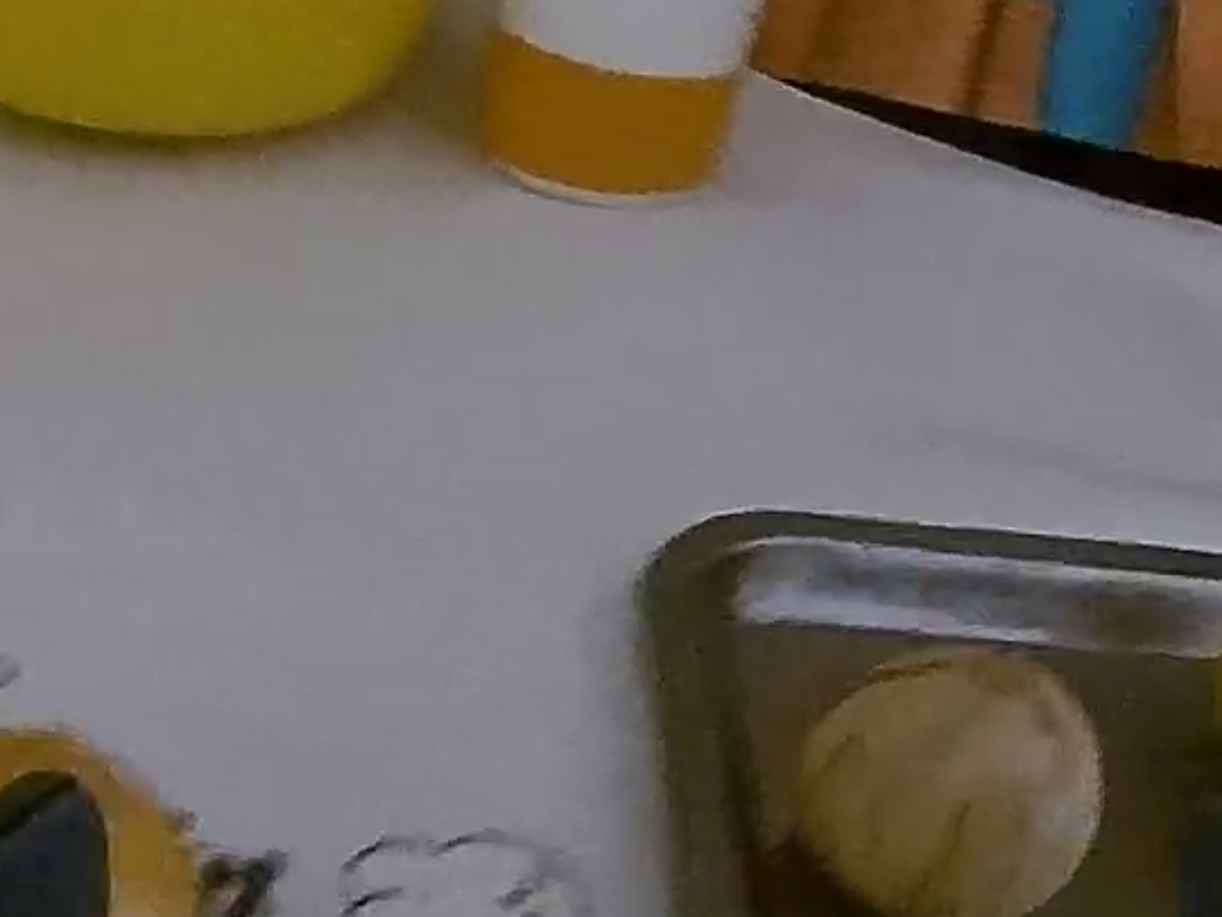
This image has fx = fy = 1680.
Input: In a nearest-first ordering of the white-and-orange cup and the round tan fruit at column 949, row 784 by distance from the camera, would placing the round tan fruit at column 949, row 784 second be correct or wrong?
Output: wrong
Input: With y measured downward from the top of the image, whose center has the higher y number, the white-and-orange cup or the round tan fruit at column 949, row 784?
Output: the round tan fruit
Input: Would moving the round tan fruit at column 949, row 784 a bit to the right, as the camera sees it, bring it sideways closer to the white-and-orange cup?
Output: no
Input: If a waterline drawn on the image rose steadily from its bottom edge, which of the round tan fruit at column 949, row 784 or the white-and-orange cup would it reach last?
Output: the white-and-orange cup
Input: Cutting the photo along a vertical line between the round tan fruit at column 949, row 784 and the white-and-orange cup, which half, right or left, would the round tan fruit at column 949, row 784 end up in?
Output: right
